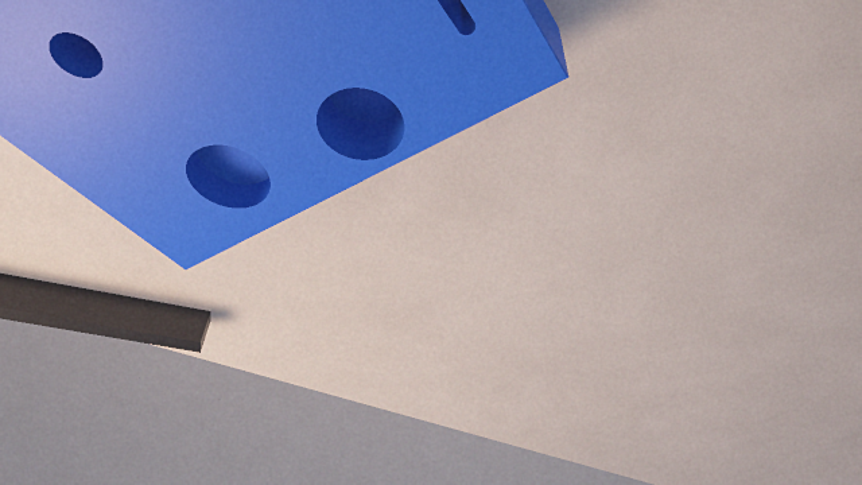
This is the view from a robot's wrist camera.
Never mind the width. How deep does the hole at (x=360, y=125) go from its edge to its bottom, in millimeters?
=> 22 millimeters
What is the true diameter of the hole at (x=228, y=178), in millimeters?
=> 30 millimeters
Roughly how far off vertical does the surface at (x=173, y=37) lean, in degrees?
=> 90°
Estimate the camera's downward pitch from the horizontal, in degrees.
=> 43°
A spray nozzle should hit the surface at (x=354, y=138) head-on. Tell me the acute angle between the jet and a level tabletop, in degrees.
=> 0°
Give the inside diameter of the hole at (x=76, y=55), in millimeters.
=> 16 millimeters
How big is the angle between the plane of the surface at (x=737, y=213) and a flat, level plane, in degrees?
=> 0°
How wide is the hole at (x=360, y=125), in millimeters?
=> 29 millimeters
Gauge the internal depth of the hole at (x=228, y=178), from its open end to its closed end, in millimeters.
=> 13 millimeters
